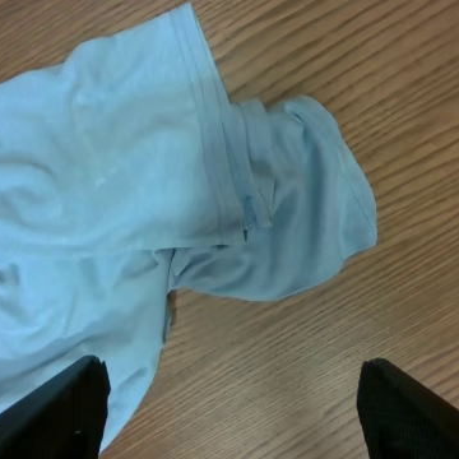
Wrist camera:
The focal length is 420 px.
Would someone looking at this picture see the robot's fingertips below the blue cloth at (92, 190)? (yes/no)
Yes
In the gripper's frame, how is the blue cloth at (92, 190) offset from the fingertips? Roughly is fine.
Left by 10 cm, then down by 3 cm, then forward by 21 cm
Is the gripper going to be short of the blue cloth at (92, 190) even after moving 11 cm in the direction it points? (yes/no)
Yes
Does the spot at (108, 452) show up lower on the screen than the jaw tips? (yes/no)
Yes
